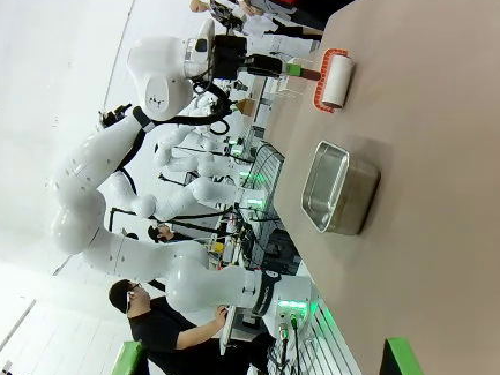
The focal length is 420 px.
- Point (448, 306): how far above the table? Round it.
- Its height is 0 cm.
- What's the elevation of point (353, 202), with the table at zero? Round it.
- Its height is 3 cm.
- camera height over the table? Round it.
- It's 27 cm up.
